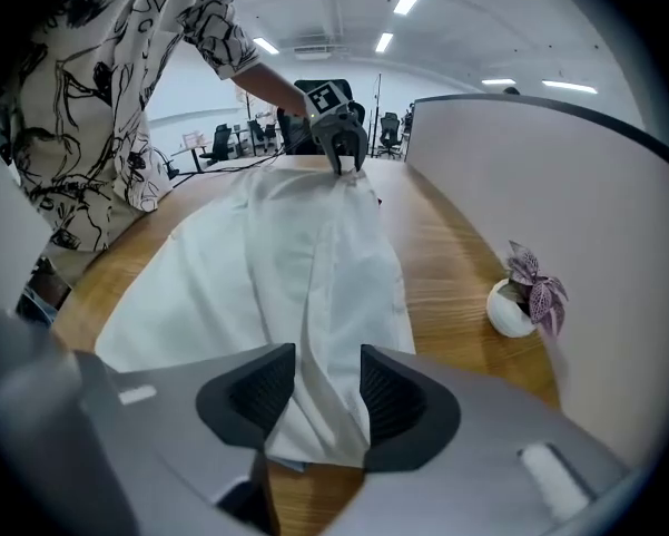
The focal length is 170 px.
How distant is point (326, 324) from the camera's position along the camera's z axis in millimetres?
126

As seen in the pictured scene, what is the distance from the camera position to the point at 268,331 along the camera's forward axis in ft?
0.378

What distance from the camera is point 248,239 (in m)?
0.190

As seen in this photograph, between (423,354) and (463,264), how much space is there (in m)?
0.146

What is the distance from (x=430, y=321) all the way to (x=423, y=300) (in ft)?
0.077

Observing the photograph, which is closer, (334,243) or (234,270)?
(234,270)

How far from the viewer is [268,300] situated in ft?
0.442

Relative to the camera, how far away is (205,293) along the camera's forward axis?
0.435 feet

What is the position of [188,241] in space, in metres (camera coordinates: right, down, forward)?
(-0.202, -0.037, 0.188)

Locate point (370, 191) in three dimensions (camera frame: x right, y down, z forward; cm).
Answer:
(7.0, -14.9, 30.8)

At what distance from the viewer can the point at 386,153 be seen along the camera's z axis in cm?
381.5

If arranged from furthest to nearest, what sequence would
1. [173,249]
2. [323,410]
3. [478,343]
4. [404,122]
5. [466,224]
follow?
[404,122]
[466,224]
[173,249]
[478,343]
[323,410]

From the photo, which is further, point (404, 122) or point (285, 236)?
point (404, 122)

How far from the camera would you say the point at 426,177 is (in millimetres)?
444

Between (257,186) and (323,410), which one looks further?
(257,186)

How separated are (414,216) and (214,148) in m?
4.870

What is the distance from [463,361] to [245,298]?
198mm

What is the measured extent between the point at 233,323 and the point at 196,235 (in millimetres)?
167

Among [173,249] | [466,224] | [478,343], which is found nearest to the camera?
[478,343]

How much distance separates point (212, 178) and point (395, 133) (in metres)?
4.692

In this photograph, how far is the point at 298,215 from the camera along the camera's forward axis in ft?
0.758

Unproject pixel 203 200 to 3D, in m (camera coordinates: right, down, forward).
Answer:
(-0.281, -0.146, 0.291)

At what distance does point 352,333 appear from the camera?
123 millimetres
